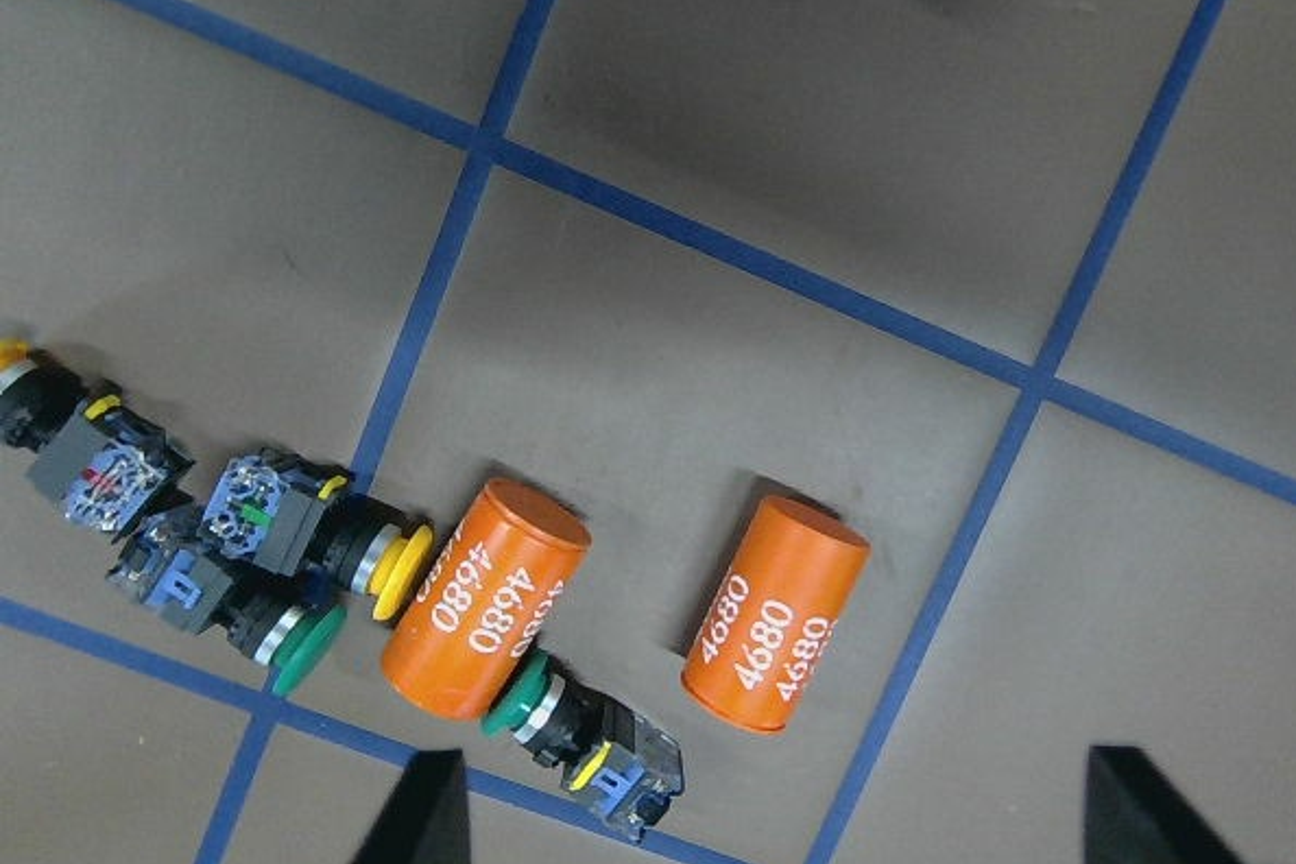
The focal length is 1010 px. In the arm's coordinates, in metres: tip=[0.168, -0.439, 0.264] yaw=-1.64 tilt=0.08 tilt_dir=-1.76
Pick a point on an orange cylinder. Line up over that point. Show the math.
Orange cylinder: at (507, 564)
Going straight down, the gripper lands at: (689, 467)
Gap right in the picture: about -0.069 m
Gap up in the picture: about -0.024 m
Picture right, in the arm's axes = (cos(yaw), sin(yaw)) = (cos(-1.64), sin(-1.64)) = (-0.069, -0.998)
Picture up, in the arm's axes = (-sin(yaw), cos(yaw)) = (0.998, -0.069)
Move = gap right * picture right + gap up * picture up = -0.069 * (-0.069, -0.998) + (-0.024) * (0.998, -0.069) = (-0.019, 0.071) m
Goal = tip + move = (0.168, -0.439) + (-0.019, 0.071) = (0.149, -0.368) m
Distance to move = sqrt((-0.019)^2 + 0.071^2) = 0.073 m
Lined up before the move (within 0.02 m)? 0.073 >= 0.02, so no
